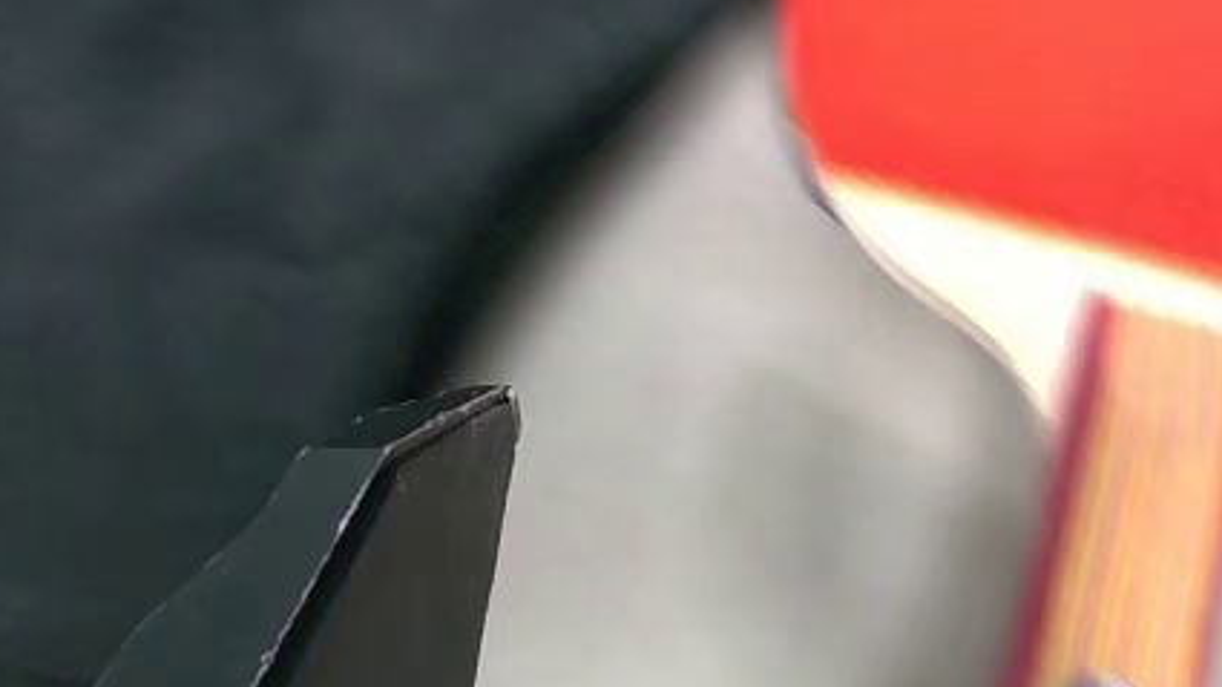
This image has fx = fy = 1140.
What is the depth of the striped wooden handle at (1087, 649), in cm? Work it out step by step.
Real span ≈ 2.4 cm
Opposite edges: (1020, 631), (1203, 681)
Apparent span = √((1203 − 1020)² + (681 − 631)²) = 190 px
Depth = focal length × real span ÷ apparent span = 1140 × 2.4 ÷ 190 = 14.4 cm
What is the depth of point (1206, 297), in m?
0.172
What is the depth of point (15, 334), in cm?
18.8
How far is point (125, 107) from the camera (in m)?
0.205
